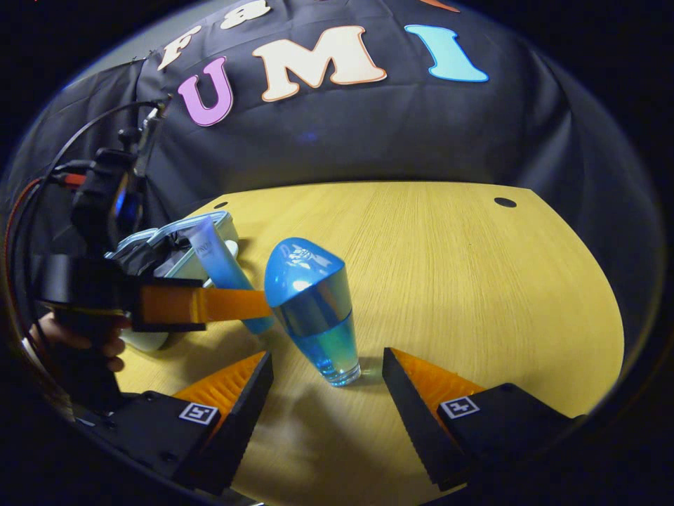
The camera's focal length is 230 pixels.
Input: The surface at 296,393: less than 4 inches from camera?
A: Yes
B: No
Output: B
Input: please estimate depth for the surface at 152,201
A: 32.9 inches
B: 57.2 inches
Output: A
Input: Would you say the surface at 474,145 or the surface at 404,237 is farther from the camera?
A: the surface at 474,145
B: the surface at 404,237
Output: A
Input: how far away is the surface at 338,89 from the camera in this shot
A: 18.2 inches
B: 10.9 inches
C: 30.3 inches
Output: A
Input: I want to know how far the surface at 284,206 is from the camera.
A: 34.2 inches
B: 22.3 inches
Output: B
